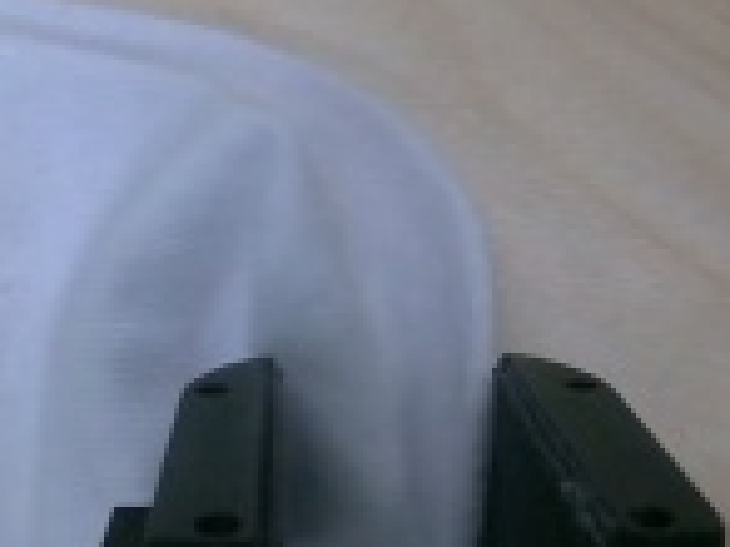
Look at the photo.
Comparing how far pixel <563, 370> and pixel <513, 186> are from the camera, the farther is pixel <513, 186>.
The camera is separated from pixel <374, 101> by 13.2 centimetres.
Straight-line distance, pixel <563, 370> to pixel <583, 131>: 4.3 centimetres.
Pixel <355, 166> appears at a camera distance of 12.0 centimetres.
